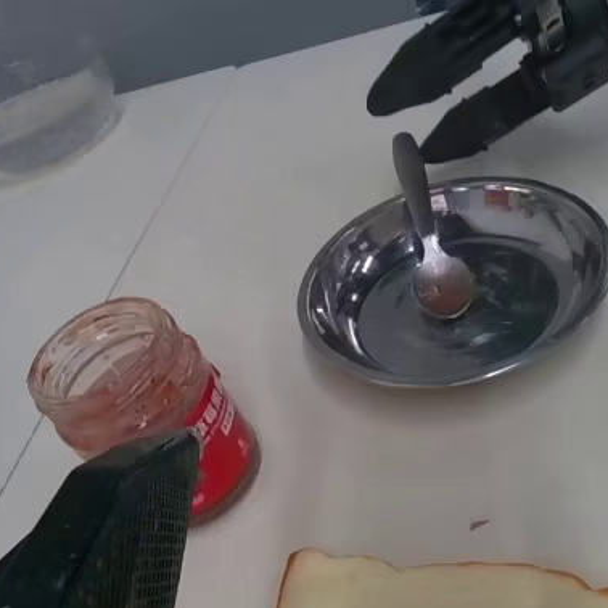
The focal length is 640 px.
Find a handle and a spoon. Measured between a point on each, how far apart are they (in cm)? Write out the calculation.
Handle: pixel (410, 172), depth ≈ 31.0 cm
Spoon: pixel (443, 282), depth ≈ 30.0 cm
Offset in the image plane ≈ 5.7 cm
Depth offset = 31.0 − 30.0 = 1.0 cm
Straight-line distance = √(offset in the image plane² + depth offset²) = √(5.7² + 1.0²) = 5.8 cm
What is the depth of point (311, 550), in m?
0.22
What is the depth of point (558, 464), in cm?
23.1
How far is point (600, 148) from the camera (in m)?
0.35
